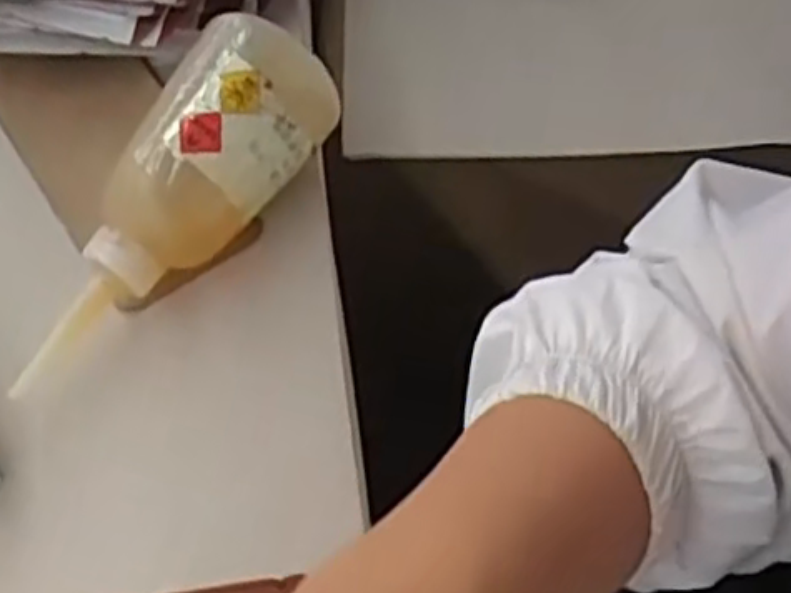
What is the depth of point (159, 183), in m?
0.399
